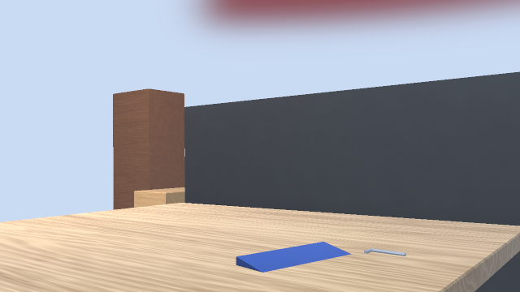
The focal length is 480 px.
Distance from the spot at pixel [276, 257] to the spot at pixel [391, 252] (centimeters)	16
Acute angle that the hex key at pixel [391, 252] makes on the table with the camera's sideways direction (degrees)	42
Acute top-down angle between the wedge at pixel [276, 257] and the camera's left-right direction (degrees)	39
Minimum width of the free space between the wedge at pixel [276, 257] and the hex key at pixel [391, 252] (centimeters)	2
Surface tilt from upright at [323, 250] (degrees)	78
